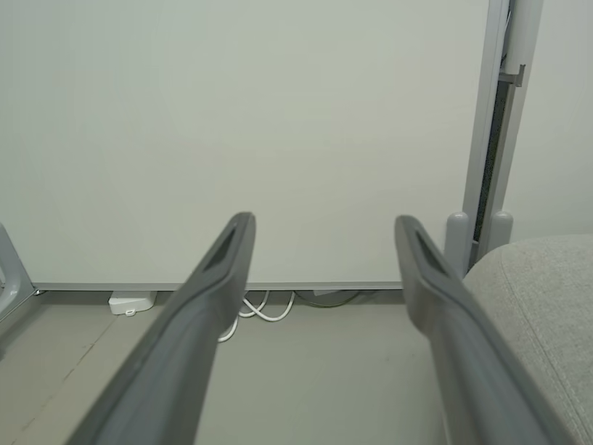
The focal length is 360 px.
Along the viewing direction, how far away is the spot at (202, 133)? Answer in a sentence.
The camera is 63.9 cm from the spot at (202, 133).

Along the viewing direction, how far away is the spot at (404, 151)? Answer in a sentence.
The camera is 61.0 cm from the spot at (404, 151).

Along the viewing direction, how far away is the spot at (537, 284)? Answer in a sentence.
The camera is 32.1 cm from the spot at (537, 284).

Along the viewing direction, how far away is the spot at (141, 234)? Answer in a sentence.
The camera is 76.4 cm from the spot at (141, 234).

